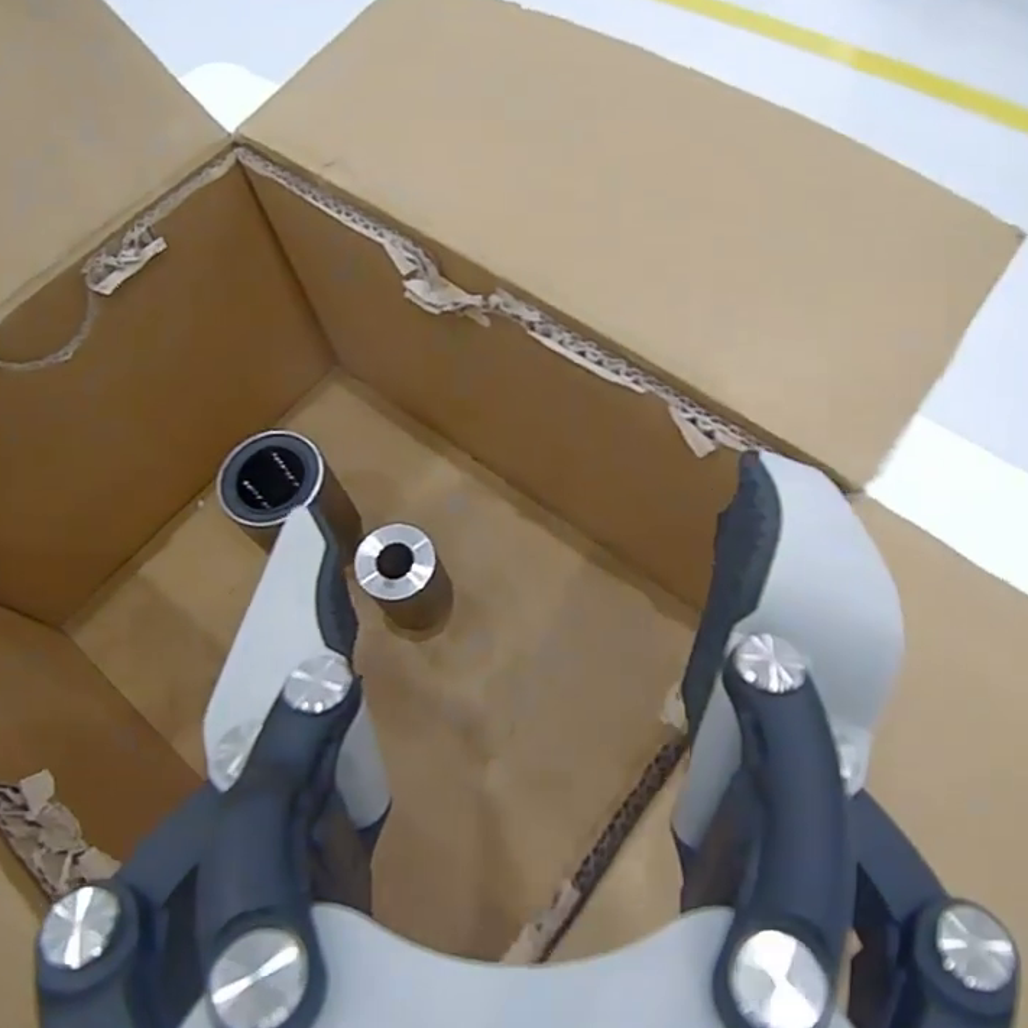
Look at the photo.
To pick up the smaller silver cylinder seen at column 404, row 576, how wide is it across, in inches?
1.4in.
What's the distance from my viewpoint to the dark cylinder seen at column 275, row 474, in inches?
13.5in.
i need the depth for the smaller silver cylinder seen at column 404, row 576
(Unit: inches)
13.3in.
